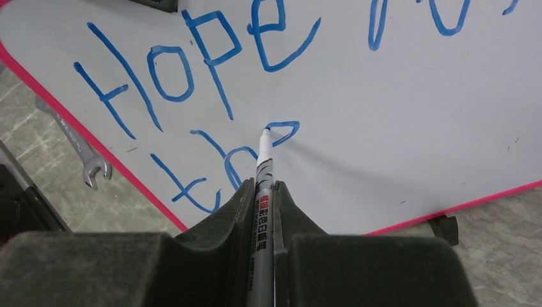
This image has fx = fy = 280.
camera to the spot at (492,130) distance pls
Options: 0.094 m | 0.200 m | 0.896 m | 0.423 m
0.200 m
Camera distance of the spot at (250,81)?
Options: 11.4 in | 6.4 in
6.4 in
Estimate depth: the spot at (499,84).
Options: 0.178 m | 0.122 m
0.178 m
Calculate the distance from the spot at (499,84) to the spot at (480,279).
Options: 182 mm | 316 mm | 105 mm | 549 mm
182 mm
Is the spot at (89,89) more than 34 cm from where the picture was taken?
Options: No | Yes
No
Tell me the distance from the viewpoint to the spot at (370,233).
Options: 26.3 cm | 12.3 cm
26.3 cm
